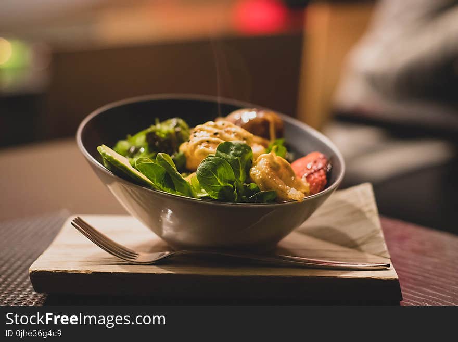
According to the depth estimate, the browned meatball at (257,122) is 53.5 centimetres from the camera.
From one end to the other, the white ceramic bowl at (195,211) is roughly 15.3 centimetres.
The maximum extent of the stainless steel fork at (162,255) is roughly 19.9 centimetres.
